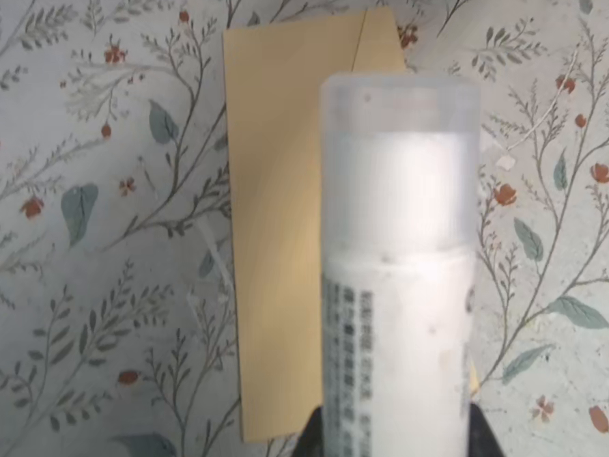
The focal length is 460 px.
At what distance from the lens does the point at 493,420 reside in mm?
210

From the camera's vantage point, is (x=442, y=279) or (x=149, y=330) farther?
(x=149, y=330)

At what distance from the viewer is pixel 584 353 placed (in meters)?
0.209

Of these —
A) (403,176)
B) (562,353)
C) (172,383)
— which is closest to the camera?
(403,176)

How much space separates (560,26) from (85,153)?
0.297 m

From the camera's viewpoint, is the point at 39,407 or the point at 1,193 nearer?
the point at 39,407

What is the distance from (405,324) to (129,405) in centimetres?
20.9

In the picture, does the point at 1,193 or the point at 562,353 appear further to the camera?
the point at 1,193

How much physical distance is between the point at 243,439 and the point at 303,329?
0.165 ft

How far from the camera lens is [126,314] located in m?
0.256

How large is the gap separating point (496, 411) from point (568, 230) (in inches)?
3.69

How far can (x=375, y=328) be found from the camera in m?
0.066

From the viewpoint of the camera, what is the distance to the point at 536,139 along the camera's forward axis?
242 millimetres

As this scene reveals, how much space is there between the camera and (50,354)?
0.843 ft

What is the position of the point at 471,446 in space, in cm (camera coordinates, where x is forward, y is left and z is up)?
(7.3, -2.7, -3.2)

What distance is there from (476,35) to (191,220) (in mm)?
200

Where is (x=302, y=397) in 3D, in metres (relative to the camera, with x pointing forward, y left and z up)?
(0.228, -0.002, -0.072)

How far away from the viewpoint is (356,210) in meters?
0.065

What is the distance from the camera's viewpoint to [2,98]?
30.8 cm

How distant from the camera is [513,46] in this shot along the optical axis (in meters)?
0.261

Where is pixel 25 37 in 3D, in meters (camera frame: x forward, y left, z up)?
(0.320, 0.172, 0.115)

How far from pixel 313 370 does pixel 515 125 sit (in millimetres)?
167

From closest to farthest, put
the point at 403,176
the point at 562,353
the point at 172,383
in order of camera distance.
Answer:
1. the point at 403,176
2. the point at 562,353
3. the point at 172,383
